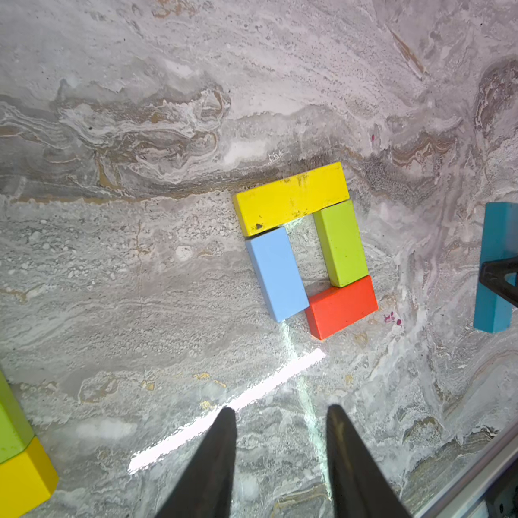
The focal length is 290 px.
pointing line of jaws within 2 cm of the lime green block near <335, 222> Answer: no
pointing line of jaws within 2 cm of the blue block near <269, 247> Answer: yes
pointing line of jaws within 4.1 cm of the yellow block near <269, 206> Answer: yes
How far does the hand have to reach forward to get level with the blue block near <269, 247>, in cm? Answer: 13 cm along the approach axis.
